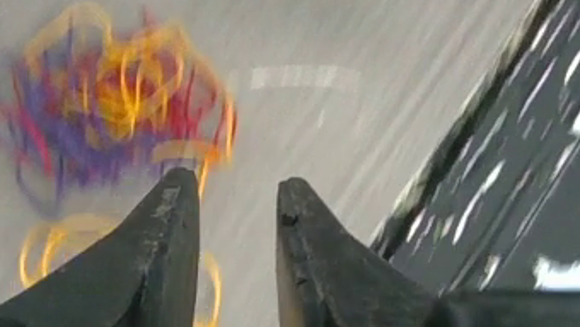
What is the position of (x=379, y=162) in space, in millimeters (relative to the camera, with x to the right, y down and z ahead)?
(53, -2, 448)

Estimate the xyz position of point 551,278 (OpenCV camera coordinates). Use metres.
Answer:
(0.159, 0.069, 0.470)

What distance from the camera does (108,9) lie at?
40.8 centimetres

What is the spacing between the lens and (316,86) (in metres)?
0.437

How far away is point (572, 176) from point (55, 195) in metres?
0.312

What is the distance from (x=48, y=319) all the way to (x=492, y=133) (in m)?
0.413

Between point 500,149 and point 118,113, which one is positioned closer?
point 118,113

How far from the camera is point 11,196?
1.338ft

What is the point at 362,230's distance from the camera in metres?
0.450

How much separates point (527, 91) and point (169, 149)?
0.224 meters

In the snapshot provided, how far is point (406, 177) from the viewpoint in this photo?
0.453 metres

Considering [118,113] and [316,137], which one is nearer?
[118,113]

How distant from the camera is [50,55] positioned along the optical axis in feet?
1.326

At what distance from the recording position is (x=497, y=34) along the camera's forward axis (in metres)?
0.456

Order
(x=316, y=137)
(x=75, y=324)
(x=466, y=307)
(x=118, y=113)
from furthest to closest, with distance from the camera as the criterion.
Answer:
(x=316, y=137), (x=118, y=113), (x=75, y=324), (x=466, y=307)

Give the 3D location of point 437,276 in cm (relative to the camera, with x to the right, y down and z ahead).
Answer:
(8.8, 6.7, 46.1)

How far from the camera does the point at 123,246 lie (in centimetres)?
10.3

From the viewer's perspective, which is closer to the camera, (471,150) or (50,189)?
(50,189)

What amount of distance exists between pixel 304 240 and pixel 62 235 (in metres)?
0.333

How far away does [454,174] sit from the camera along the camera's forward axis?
0.458 meters

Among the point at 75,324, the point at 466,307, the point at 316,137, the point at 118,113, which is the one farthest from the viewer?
the point at 316,137

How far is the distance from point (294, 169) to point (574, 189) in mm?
177

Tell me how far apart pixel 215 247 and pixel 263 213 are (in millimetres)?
34
